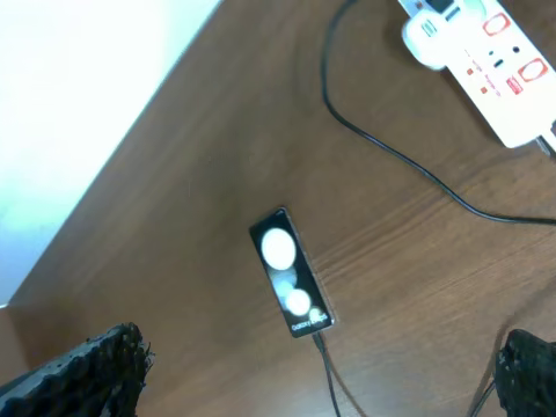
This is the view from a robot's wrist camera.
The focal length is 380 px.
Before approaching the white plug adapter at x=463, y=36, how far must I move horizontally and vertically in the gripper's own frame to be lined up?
You'd move 12.4 cm right and 7.2 cm up.

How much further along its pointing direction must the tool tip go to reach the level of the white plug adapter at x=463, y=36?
Looks like 30.3 cm.

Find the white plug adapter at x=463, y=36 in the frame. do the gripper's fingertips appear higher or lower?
The gripper's fingertips are lower in the frame.

